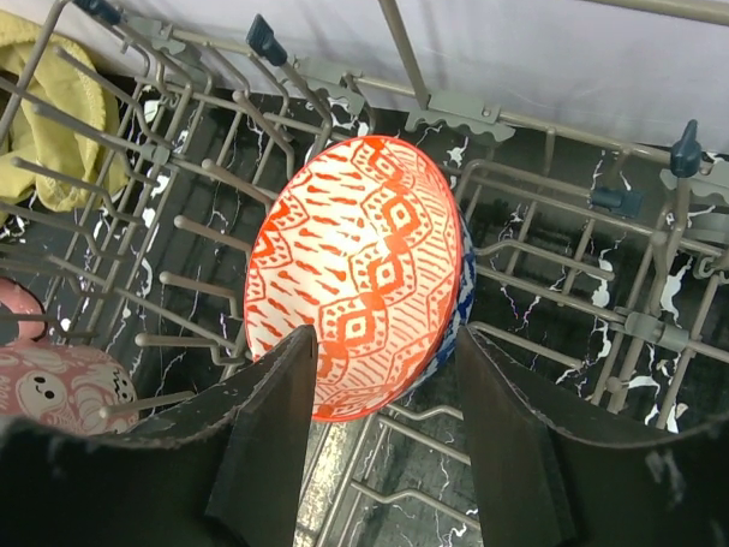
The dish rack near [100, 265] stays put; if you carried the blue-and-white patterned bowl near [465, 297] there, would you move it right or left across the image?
Left
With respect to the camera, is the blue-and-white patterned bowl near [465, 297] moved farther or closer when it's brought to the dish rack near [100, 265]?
Farther
